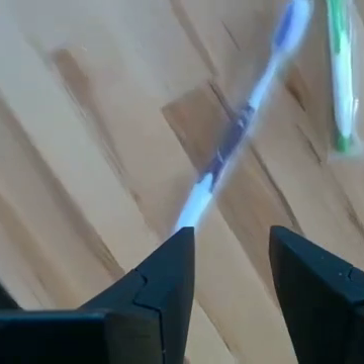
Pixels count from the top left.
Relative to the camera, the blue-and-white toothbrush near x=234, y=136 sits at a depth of twenty-two centimetres.
